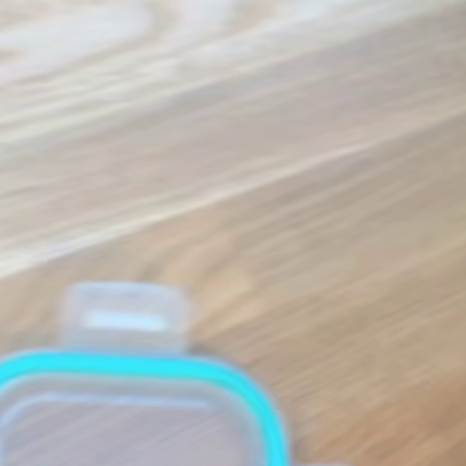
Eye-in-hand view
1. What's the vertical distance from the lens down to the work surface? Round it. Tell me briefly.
The camera is 36 cm above the work surface.
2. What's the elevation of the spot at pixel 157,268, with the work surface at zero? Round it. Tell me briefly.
Relative to the work surface, the height of the spot at pixel 157,268 is 0 cm.
